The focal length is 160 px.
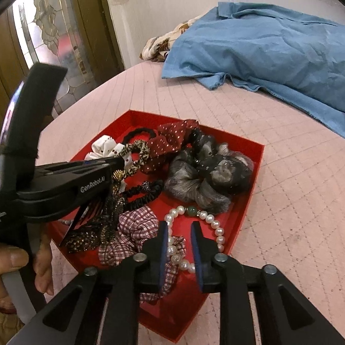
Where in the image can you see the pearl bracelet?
(215, 223)

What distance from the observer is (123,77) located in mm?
545

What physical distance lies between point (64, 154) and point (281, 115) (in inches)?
18.89

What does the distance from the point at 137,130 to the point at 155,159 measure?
11.7 cm

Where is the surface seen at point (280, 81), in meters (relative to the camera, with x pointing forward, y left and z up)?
(0.325, -0.296, 0.261)

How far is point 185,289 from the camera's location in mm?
123

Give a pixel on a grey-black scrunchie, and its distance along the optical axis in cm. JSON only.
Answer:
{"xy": [207, 175], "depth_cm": 15.2}

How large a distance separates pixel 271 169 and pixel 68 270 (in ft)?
0.995

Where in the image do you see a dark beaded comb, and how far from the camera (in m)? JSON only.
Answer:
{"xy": [93, 228], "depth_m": 0.138}

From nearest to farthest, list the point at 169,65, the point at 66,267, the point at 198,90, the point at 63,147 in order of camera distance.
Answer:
the point at 66,267 → the point at 63,147 → the point at 198,90 → the point at 169,65

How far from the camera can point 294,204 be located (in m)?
0.164

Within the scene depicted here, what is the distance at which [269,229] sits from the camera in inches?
6.00

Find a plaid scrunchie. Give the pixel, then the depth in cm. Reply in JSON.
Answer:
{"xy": [138, 233], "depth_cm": 13.8}

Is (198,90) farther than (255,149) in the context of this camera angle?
Yes

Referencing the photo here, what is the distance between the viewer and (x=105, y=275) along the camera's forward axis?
6.4 centimetres

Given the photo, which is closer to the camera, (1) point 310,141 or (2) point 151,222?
(2) point 151,222

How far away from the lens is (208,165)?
155 mm

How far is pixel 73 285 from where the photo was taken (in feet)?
0.164

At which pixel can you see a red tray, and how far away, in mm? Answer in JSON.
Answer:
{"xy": [256, 170], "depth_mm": 165}

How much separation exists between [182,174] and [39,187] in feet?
0.440

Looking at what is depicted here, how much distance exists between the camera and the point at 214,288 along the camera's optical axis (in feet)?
0.199

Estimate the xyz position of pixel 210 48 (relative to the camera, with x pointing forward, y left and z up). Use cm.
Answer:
(37.6, -11.0, 37.7)

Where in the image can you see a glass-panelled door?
(56, 48)
